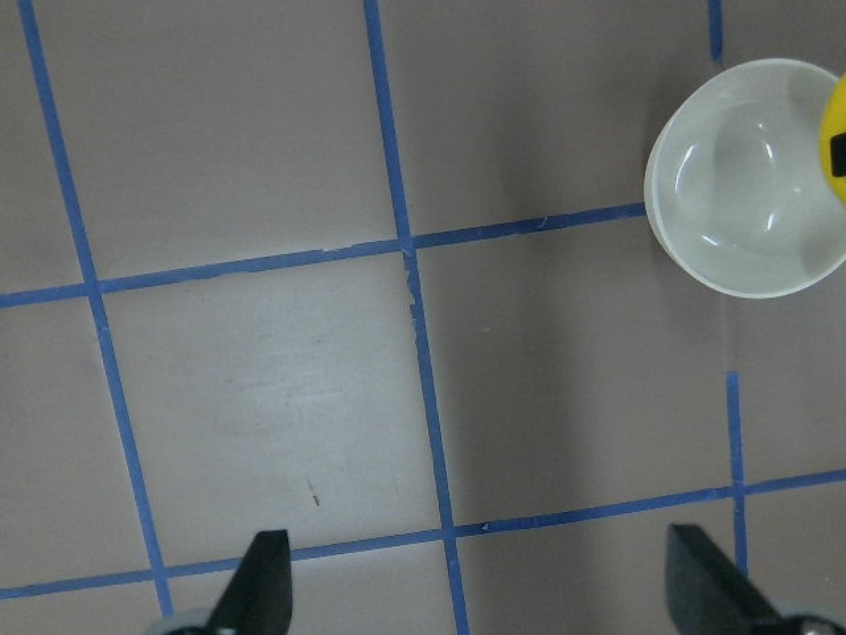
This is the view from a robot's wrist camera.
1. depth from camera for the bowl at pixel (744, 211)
18.2 inches.
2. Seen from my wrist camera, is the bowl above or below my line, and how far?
Moving 4.1 inches up aligns it.
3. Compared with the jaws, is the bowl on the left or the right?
The bowl? right.
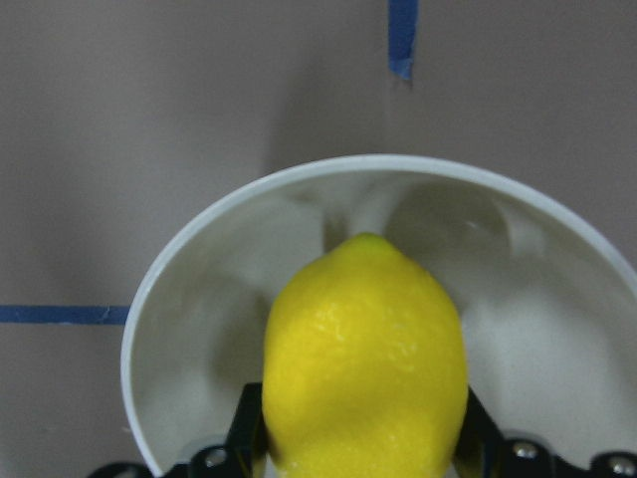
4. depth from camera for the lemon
4.9 inches.
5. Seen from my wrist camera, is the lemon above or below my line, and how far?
Moving 0.9 inches up aligns it.
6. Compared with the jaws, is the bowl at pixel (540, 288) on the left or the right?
The bowl? right.
